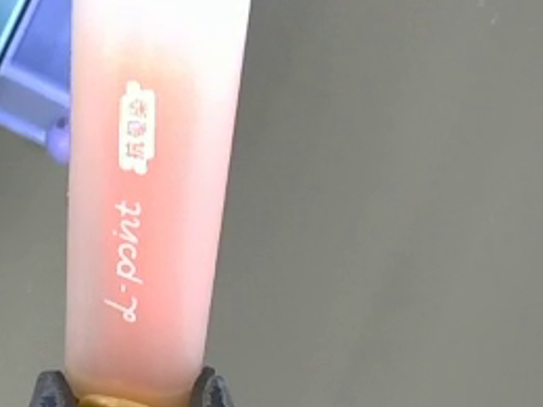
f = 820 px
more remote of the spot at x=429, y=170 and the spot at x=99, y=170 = spot at x=429, y=170
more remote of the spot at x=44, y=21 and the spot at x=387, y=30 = spot at x=387, y=30
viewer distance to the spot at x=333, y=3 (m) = 0.439
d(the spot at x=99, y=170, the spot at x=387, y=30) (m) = 0.356
